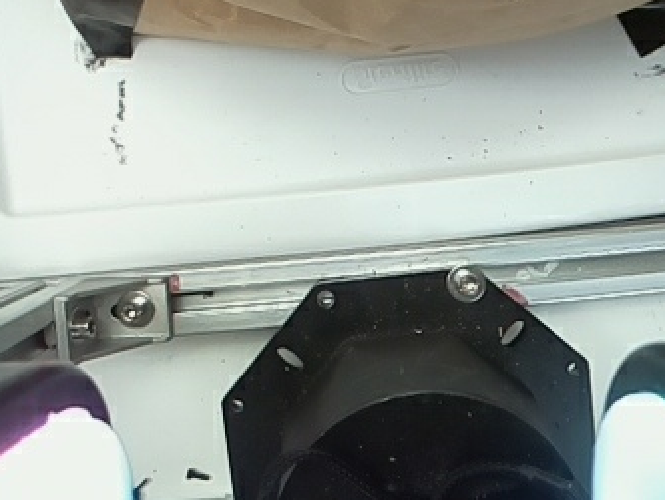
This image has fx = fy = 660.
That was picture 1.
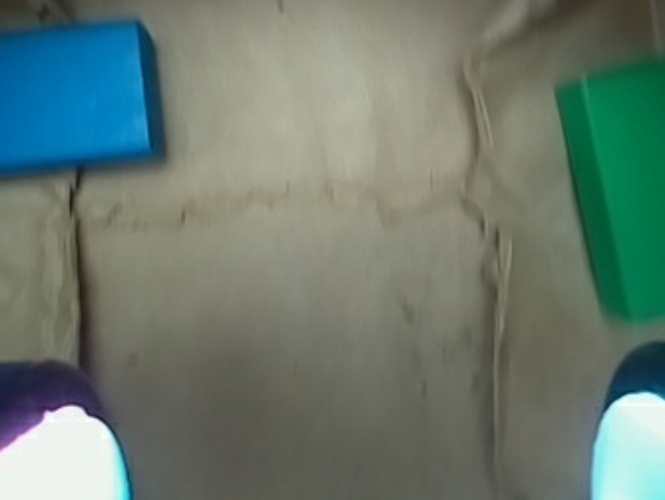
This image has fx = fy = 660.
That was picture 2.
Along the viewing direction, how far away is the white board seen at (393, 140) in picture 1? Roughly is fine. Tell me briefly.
Maybe 287 mm.
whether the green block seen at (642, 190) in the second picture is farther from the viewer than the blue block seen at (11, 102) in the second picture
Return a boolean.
true
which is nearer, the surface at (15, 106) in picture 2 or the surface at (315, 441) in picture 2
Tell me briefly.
The surface at (15, 106) in picture 2, it seems.
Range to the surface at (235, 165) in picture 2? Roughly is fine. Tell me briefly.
Its depth is about 166 mm.
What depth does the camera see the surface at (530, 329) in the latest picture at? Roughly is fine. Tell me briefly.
Its depth is about 176 mm.
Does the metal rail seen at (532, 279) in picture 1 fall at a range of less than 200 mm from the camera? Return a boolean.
false
